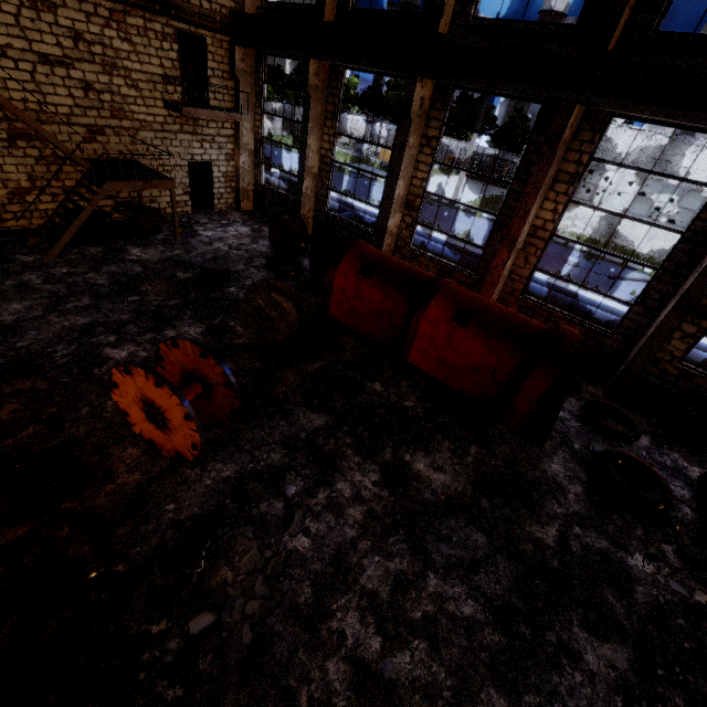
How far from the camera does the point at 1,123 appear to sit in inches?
424

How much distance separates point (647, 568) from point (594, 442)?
2.99 metres

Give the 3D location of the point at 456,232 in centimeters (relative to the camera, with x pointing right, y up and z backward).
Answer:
(701, 821, -2400)

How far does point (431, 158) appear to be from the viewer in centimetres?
1195

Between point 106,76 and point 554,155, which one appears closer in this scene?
point 554,155

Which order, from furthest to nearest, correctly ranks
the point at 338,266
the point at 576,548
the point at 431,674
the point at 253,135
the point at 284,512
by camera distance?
the point at 253,135, the point at 338,266, the point at 576,548, the point at 284,512, the point at 431,674

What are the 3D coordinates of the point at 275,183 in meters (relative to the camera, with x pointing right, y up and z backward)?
(-4.70, 10.22, -21.31)

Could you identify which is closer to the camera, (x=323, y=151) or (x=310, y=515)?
(x=310, y=515)

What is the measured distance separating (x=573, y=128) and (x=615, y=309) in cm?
771

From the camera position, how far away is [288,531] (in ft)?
18.3

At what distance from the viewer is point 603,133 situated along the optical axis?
905cm

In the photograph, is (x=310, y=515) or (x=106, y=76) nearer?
(x=310, y=515)

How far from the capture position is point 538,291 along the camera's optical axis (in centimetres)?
1429

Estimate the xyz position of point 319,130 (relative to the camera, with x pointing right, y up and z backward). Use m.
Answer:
(-1.35, 8.90, -14.14)

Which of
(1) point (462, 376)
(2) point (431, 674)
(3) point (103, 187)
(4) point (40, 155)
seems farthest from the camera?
(4) point (40, 155)

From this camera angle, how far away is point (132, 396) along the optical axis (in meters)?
5.77

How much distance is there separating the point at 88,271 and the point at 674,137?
35267mm

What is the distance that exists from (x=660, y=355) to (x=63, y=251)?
18.5 meters

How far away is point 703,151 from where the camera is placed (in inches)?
934

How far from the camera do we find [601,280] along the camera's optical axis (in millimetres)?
21125

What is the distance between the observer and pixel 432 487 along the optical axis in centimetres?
693

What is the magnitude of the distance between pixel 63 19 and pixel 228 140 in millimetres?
6337

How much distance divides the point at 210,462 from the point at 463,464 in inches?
196
